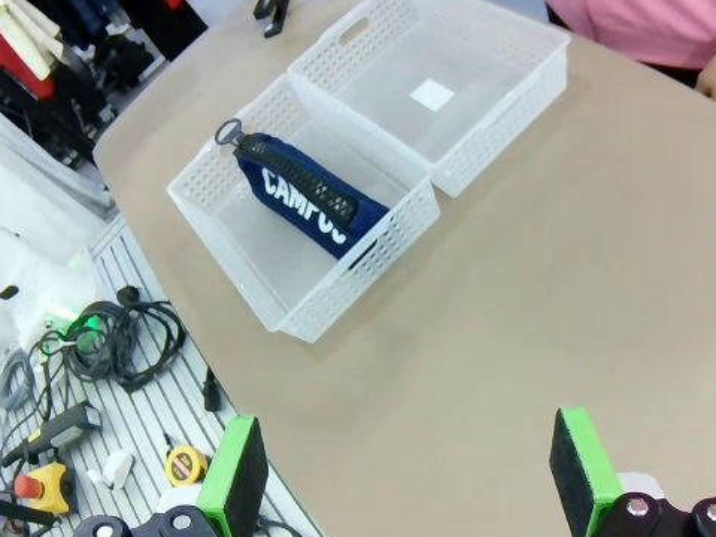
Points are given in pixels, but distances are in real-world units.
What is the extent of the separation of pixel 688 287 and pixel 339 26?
1.720ft

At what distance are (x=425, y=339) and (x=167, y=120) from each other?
0.63 meters

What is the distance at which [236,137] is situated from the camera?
0.64m

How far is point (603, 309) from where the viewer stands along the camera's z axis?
1.464 feet

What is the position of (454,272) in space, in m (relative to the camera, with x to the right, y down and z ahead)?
(0.094, 0.004, 0.526)

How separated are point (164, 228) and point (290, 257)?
238 mm

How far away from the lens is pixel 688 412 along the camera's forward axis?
1.234ft

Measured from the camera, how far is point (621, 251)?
0.46 meters

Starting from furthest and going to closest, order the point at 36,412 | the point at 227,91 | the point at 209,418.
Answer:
the point at 36,412 > the point at 227,91 > the point at 209,418

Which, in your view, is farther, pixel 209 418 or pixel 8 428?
pixel 8 428

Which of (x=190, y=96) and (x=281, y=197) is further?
(x=190, y=96)

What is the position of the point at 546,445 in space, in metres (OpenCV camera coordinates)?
(0.156, 0.148, 0.418)

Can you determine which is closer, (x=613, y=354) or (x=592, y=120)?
(x=613, y=354)

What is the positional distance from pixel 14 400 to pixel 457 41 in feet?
3.44

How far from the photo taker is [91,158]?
227.5 cm

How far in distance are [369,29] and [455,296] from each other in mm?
400

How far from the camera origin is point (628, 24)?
0.60m

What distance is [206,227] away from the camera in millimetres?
630

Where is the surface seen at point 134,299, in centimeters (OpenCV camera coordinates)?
(-38.9, 5.2, 89.4)

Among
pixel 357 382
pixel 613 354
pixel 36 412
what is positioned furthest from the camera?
pixel 36 412

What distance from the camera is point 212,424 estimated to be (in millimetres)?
735

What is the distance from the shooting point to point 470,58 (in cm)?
64.4

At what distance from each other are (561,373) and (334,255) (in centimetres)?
26.7
